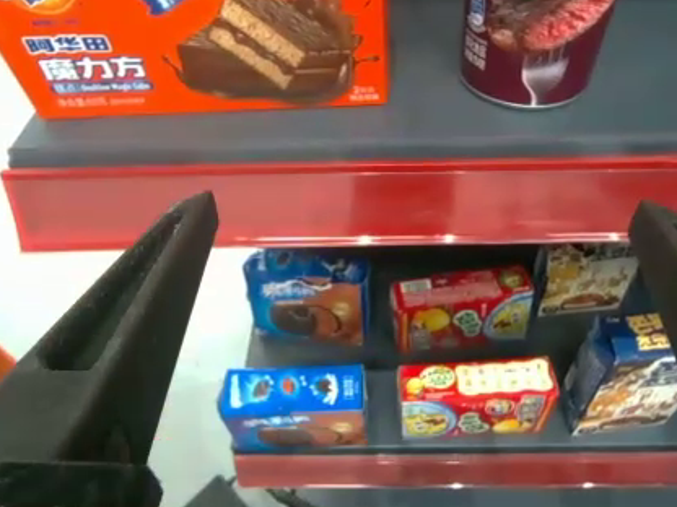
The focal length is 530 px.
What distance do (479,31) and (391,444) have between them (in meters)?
0.41

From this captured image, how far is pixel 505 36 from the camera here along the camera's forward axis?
227 mm

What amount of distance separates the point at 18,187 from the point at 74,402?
21.7 centimetres

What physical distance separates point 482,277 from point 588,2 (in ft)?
1.22

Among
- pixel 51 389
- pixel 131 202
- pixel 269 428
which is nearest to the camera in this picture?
pixel 51 389

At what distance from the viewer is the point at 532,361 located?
0.49 m

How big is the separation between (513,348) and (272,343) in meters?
0.27

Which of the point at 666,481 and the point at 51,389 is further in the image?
the point at 666,481

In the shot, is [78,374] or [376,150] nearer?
[78,374]

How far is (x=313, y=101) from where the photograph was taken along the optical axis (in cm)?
25.7

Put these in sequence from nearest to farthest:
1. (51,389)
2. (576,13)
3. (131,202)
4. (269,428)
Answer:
(51,389) < (576,13) < (131,202) < (269,428)

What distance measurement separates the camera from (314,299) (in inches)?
22.73

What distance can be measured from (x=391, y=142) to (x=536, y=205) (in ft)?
0.23

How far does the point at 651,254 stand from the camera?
0.368 ft

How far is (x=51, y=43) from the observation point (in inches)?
9.52

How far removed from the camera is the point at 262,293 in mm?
586

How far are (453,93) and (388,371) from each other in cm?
38.6

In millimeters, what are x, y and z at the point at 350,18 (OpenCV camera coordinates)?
(5, -100, 224)

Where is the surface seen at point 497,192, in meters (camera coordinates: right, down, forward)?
(0.071, -0.027, 0.233)

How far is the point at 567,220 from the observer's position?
234 millimetres

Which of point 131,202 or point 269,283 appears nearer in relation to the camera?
point 131,202

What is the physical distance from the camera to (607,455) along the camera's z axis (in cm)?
49.9

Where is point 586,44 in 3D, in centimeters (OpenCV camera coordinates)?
(11.0, -9.3, 22.5)
